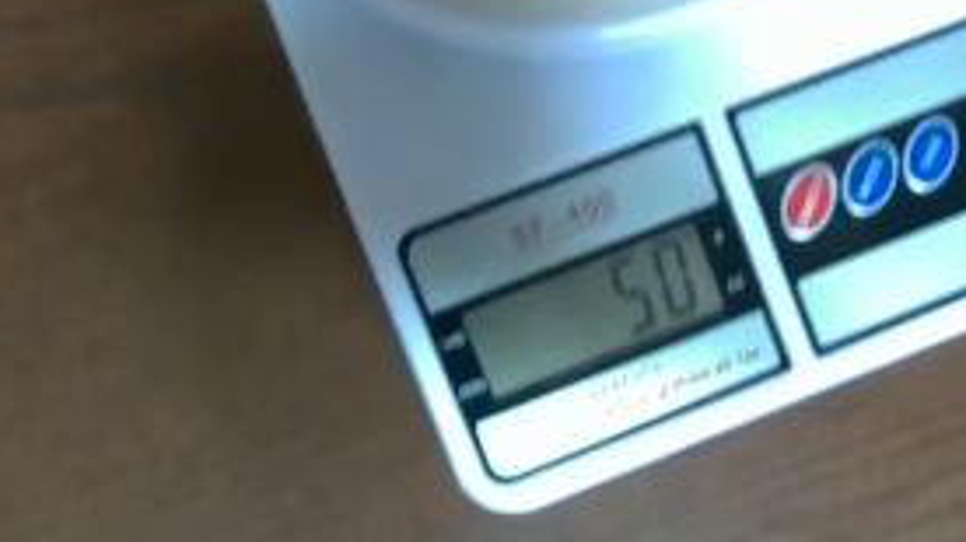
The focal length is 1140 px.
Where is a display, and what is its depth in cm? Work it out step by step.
Position in the image: (631, 295)
Edges: (477, 359), (711, 266)
Size in pixels = √((711 − 477)² + (359 − 266)²) = 252 px
True size ≈ 5.3 cm
Depth = focal length × true size / size in pixels = 1140 × 5.3 / 252 = 24.0 cm
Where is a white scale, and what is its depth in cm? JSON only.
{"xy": [719, 204], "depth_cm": 24.0}
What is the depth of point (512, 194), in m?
0.236
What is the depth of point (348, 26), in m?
0.233
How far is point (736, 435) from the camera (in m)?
0.257
